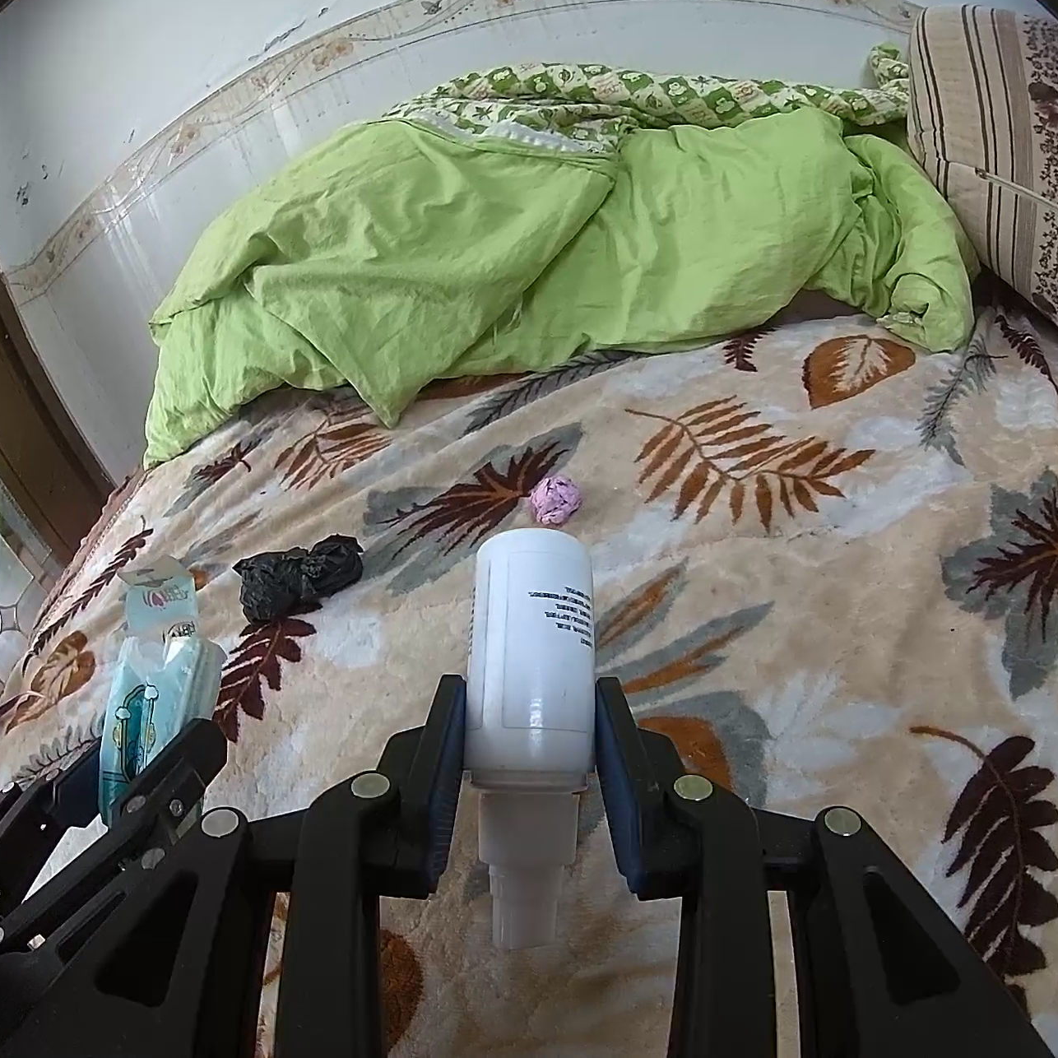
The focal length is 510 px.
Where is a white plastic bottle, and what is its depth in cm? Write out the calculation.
Pixel: (531, 628)
Edge pixels: (466, 736), (593, 740)
Apparent size = sqrt((593 - 466)**2 + (740 - 736)**2) = 127 px
Actual size ~ 2.7 cm
Distance = focal length * actual size / apparent size = 510 * 2.7 / 127 = 10.8 cm
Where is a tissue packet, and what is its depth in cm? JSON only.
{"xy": [170, 670], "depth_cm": 13.7}
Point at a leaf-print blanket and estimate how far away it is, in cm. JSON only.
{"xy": [893, 580], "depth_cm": 19.4}
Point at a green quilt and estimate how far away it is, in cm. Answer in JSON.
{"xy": [517, 216], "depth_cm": 40.5}
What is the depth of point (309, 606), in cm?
28.7
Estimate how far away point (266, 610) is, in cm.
27.1
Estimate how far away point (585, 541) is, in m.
0.273
